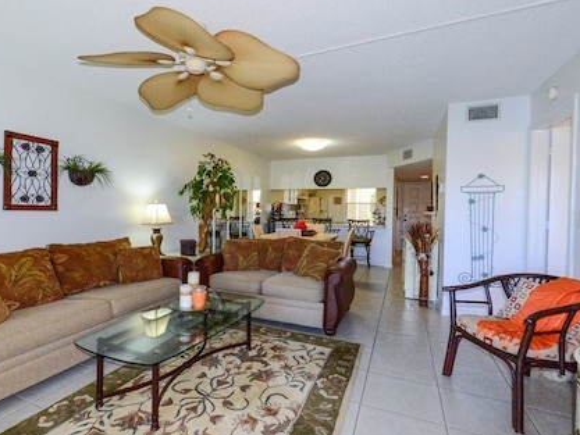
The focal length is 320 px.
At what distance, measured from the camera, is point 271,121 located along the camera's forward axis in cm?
470

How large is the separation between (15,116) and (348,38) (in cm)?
298

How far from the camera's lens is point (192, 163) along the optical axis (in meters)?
5.16

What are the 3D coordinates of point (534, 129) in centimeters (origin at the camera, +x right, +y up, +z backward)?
(260, 97, -388)

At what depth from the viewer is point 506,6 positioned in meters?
2.16

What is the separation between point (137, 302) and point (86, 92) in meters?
2.40

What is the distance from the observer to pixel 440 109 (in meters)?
4.38

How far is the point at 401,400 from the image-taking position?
2272 millimetres

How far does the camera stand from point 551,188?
3795mm

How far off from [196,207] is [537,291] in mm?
3965

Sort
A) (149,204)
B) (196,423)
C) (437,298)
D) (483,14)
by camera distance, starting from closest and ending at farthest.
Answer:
(196,423), (483,14), (149,204), (437,298)

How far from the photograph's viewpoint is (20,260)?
2.38 meters

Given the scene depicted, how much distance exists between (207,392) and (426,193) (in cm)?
900

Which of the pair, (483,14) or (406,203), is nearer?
(483,14)

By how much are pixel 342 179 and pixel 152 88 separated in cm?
624

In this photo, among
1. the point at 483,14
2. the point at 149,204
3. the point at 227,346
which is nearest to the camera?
the point at 483,14

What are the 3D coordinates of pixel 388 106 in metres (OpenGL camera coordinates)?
(1.17, 1.39, -4.16)

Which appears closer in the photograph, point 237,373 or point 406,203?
point 237,373

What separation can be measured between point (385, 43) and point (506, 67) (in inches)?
53.5

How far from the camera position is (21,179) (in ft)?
8.90

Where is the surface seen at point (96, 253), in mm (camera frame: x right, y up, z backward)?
(-1957, -358, -3017)

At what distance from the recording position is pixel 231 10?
1.97m
